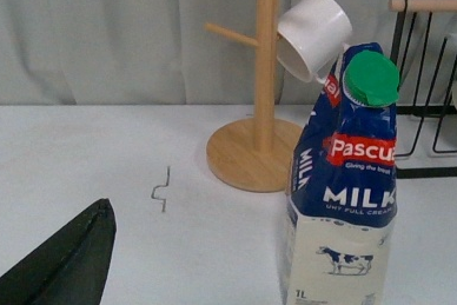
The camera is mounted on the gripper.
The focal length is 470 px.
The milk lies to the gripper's right.
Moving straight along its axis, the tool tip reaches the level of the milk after 140 mm.
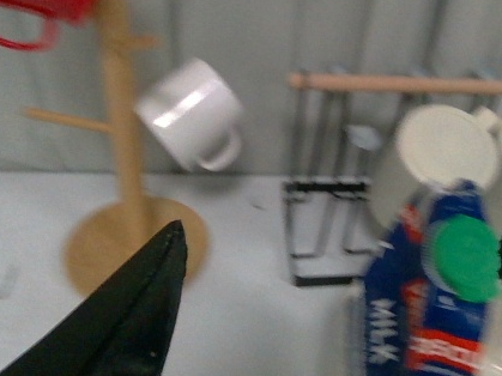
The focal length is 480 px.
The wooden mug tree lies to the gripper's left.
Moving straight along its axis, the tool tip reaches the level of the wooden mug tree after 227 mm.
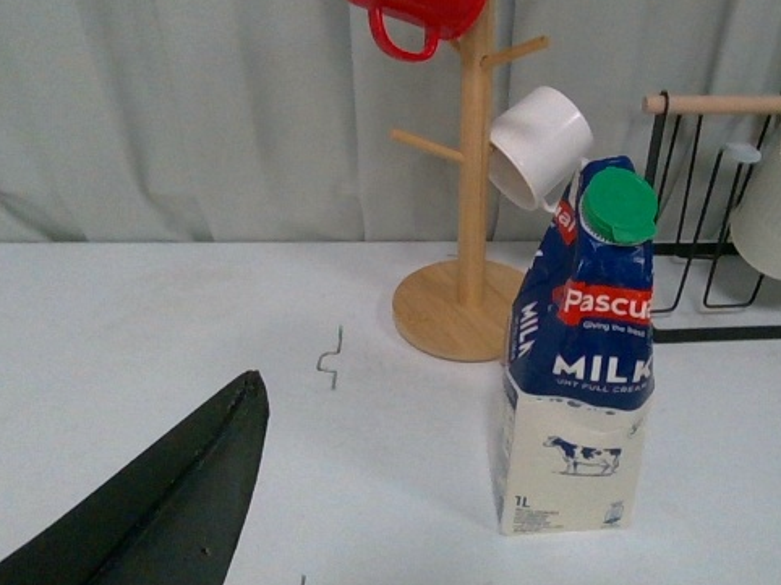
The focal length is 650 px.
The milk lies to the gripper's right.
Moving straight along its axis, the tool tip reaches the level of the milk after 141 mm.
